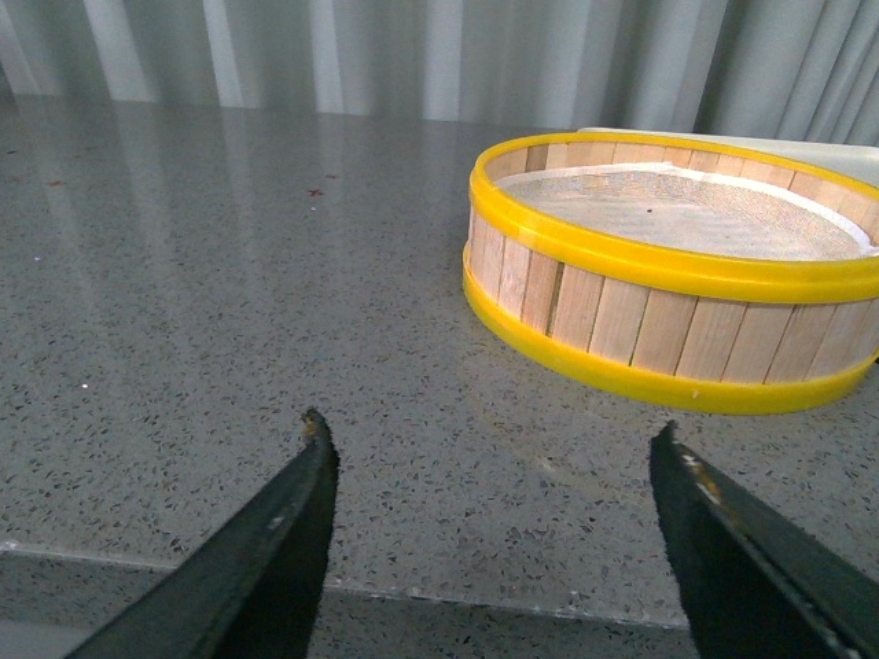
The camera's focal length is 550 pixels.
Input: By how much, and which way, is the wooden steamer basket @ [659, 330] off to the side of the gripper?
(A) 79 mm left
(B) 79 mm right
Output: B
Input: What's the distance to the wooden steamer basket @ [659, 330] from the camera position?
(A) 126 mm
(B) 217 mm
Output: B
